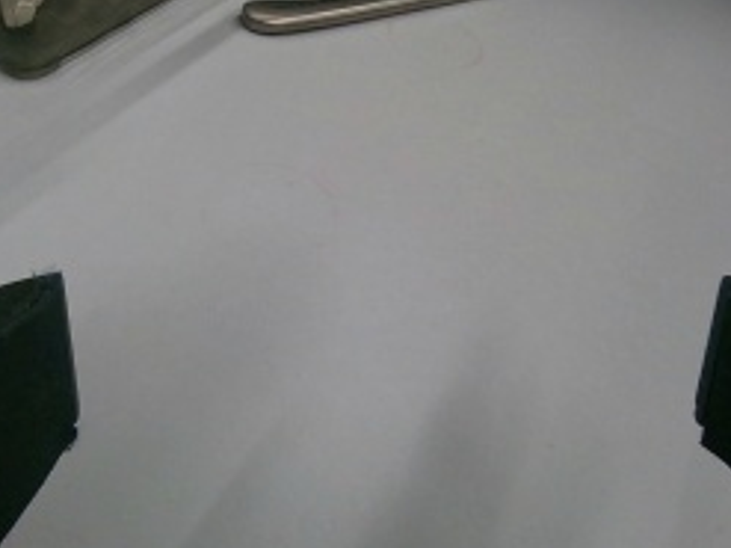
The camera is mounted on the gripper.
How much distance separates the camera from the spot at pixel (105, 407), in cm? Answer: 14.2 centimetres
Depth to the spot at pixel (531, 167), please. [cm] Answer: 22.4 centimetres
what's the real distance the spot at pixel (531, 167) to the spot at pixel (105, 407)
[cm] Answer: 15.6 centimetres
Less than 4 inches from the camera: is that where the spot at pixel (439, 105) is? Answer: No
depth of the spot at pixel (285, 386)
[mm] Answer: 154 millimetres
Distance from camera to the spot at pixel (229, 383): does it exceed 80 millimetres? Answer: Yes
